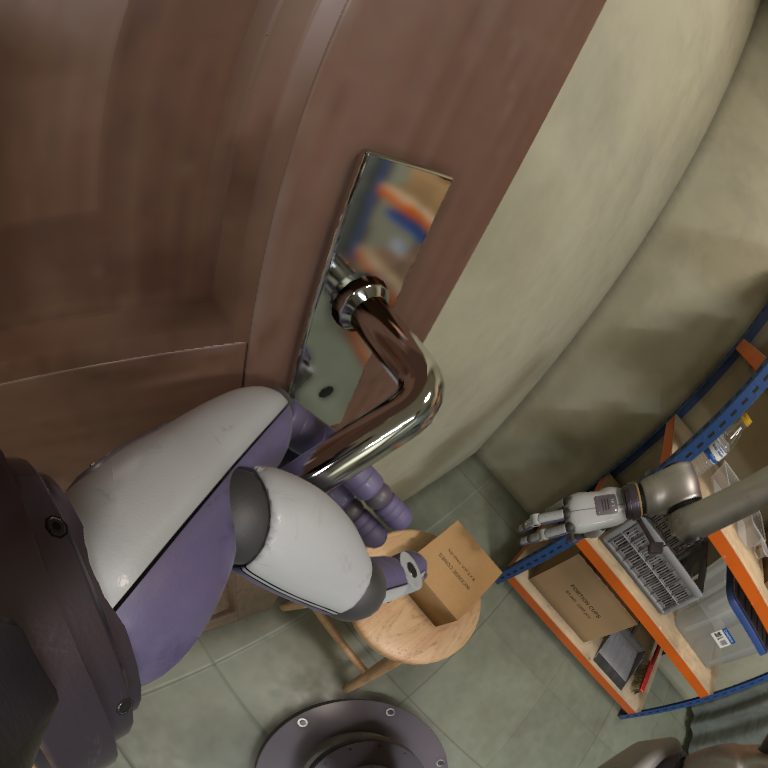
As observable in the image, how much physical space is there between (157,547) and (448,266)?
15.9 cm

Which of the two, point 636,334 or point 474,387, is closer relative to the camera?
point 474,387

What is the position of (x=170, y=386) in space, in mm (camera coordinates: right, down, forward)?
(-85, 1, 123)

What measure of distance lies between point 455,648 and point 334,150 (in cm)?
74.8

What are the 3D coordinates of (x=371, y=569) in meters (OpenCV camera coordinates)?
(-0.004, 0.057, 0.099)

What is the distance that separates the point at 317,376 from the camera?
0.163 m

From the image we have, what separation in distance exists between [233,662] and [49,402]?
0.992 m

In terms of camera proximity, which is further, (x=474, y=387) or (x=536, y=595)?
(x=536, y=595)

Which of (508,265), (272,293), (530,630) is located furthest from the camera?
(530,630)

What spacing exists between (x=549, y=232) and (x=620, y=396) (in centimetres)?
92.9

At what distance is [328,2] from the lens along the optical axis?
5.2 centimetres

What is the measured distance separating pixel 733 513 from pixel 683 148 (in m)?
0.854

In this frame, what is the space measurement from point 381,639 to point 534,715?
36.09 inches

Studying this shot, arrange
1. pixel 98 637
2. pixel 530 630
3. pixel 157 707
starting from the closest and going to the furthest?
pixel 98 637, pixel 157 707, pixel 530 630

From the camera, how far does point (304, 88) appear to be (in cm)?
7.1

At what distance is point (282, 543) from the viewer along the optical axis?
0.074 metres

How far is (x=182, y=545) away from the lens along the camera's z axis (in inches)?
1.99

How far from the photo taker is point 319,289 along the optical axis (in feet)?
0.411

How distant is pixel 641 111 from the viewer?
293mm

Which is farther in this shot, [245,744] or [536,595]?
[536,595]

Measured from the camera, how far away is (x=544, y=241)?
40.5 cm

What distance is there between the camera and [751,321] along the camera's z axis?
64.0cm

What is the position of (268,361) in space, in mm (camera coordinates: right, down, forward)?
(-49, -10, 145)
